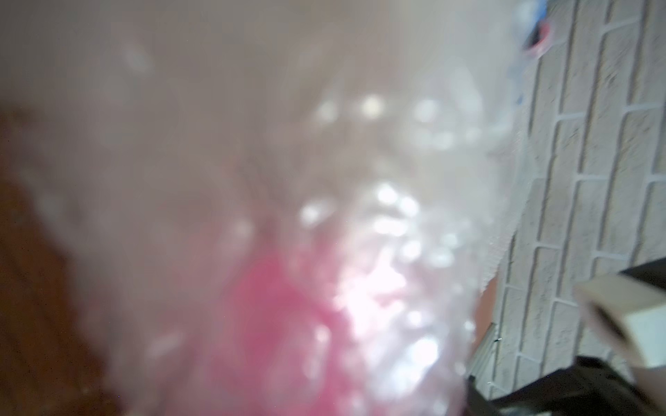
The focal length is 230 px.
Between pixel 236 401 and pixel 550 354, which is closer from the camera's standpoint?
pixel 236 401

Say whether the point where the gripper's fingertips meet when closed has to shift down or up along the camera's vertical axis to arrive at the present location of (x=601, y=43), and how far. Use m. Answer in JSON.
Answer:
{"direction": "up", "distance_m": 0.335}

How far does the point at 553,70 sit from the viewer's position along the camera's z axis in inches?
18.07

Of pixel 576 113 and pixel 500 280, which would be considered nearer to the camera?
pixel 576 113

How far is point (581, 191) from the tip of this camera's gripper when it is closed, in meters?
0.618

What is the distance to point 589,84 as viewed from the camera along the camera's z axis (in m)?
0.431

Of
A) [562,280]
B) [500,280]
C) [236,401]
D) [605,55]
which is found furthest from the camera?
[500,280]

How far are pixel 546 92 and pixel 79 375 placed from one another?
2.329 ft

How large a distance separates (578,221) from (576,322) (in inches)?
7.73

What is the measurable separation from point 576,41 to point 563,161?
0.206 meters

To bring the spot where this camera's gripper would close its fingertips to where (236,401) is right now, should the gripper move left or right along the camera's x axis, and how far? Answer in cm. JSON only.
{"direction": "left", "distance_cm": 3.5}

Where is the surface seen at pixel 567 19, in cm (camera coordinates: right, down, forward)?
(45.0, -34.0, 43.8)

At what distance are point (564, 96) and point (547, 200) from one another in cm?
19.2

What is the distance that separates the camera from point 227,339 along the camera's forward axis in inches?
3.59

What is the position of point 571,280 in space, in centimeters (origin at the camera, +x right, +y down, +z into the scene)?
(50.0, 13.0, 47.7)

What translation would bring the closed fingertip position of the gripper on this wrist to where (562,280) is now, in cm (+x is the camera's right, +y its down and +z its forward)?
(49.2, 8.4, 39.3)

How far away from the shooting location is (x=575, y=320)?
47.8 cm

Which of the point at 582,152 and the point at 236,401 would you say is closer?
the point at 236,401

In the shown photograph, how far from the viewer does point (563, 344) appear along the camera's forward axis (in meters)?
0.496

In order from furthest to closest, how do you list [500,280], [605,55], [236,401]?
[500,280] > [605,55] > [236,401]

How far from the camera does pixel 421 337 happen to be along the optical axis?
6.45 inches

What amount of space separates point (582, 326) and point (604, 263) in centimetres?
12.9

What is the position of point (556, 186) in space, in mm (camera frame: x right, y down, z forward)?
(470, -51, 478)

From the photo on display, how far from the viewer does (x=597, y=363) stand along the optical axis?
0.159 metres

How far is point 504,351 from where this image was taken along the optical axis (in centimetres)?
57.7

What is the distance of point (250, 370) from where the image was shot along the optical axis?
0.093 meters

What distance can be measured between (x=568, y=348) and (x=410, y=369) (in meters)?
0.626
